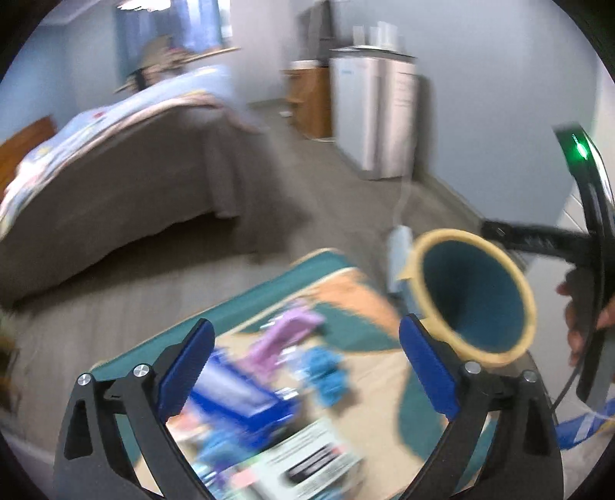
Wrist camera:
Depth difference? the grey skirt at pixel (127, 180) vs. the blue wrapper at pixel (242, 396). Measure in metres. Digits only.
Answer:
0.311
For this image, determine the depth of the bin at pixel (472, 296). Measure in metres. Digits only.
Answer:
0.414
For this photo, is pixel (319, 256) or pixel (441, 361) closer to the camera?
Answer:
pixel (441, 361)
Camera-to-pixel (147, 153) range? Measure in metres. Digits only.
Answer:
0.502
Find the distance between the wooden cabinet at pixel (311, 100) and the camera. Measure in metres. Digits only.
Answer:
1.259
Is pixel (118, 262) further away from the camera than pixel (282, 97)?
Answer:
no
Pixel (401, 208) is how far from the camera? Measure in metres. Digits only.
Answer:
0.873
